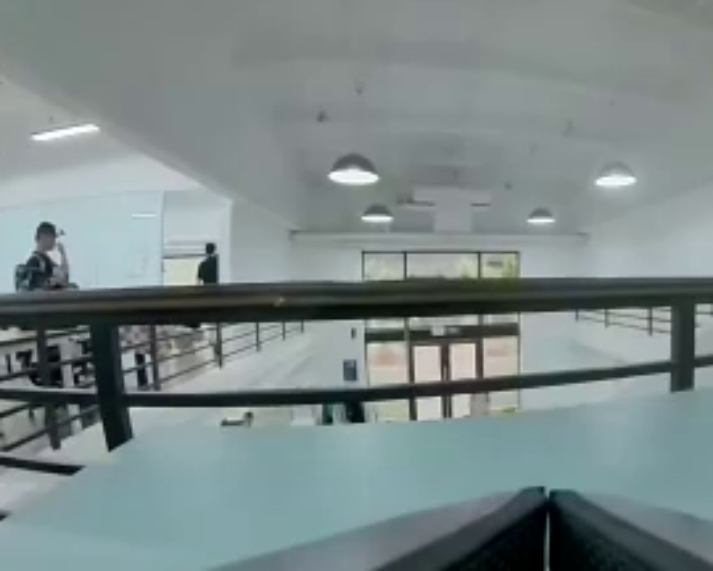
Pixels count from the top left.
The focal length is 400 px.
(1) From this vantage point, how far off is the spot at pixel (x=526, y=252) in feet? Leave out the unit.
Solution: 18.7
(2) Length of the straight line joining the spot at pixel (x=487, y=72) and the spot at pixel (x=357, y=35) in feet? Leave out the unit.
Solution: 4.7
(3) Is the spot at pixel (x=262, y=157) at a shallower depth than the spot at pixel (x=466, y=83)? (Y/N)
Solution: N
